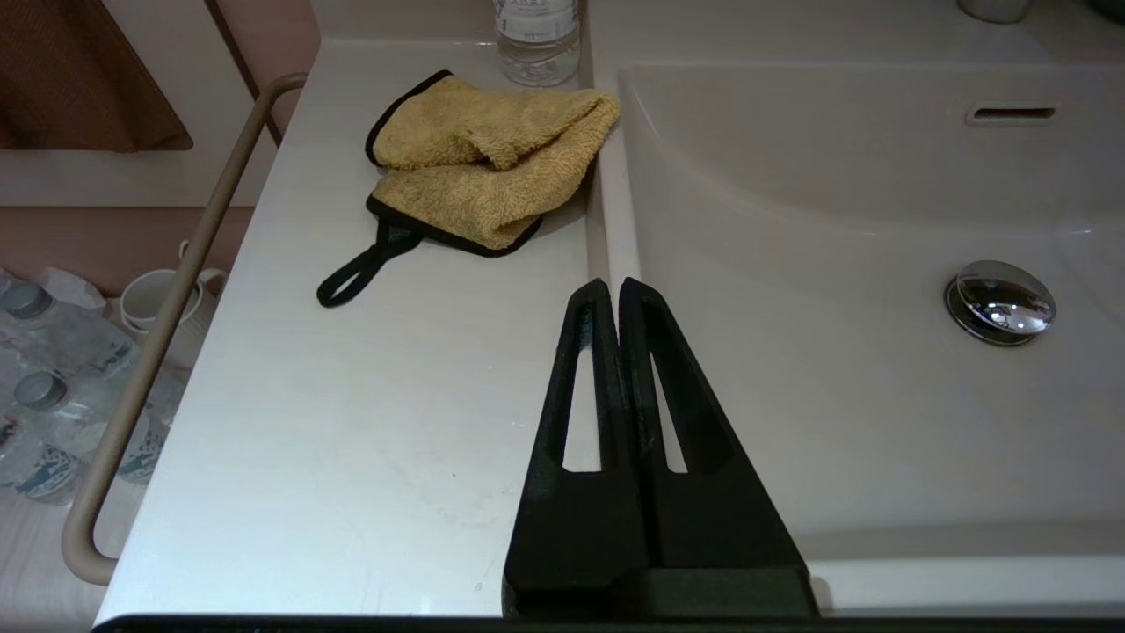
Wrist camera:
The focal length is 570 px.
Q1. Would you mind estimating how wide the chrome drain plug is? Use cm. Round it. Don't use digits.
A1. Seven centimetres.

